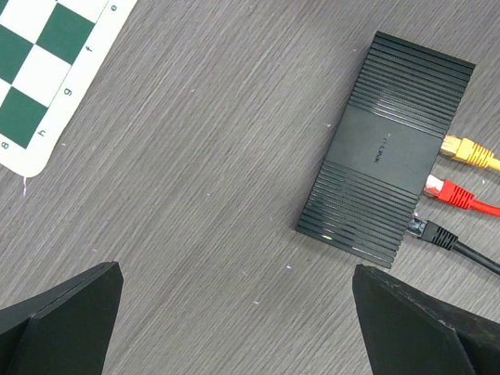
At what distance from the camera does the yellow plug at pixel [461, 148] appear?
(1) 16 cm
(2) 26 cm
(2) 26 cm
How far is the black ribbed plastic switch box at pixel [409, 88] from where the fingertips are?
(1) 12 cm
(2) 18 cm
(2) 18 cm
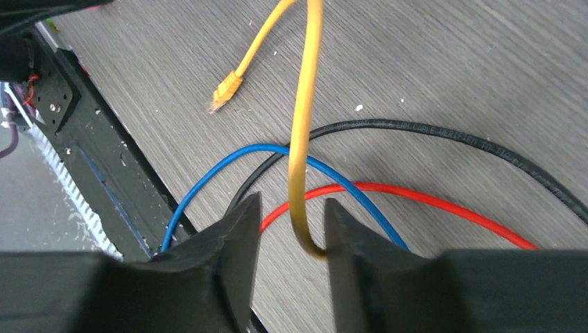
At what distance from the camera does the yellow plug at pixel [227, 88] appear?
(1) 12 cm
(2) 6 cm
(3) 25 cm
(3) 25 cm
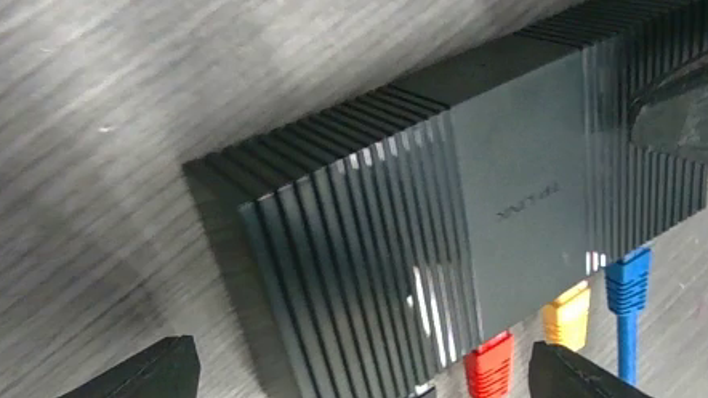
At what distance from the camera does the yellow plug appear?
(1) 74 cm
(2) 22 cm
(3) 41 cm
(2) 22 cm
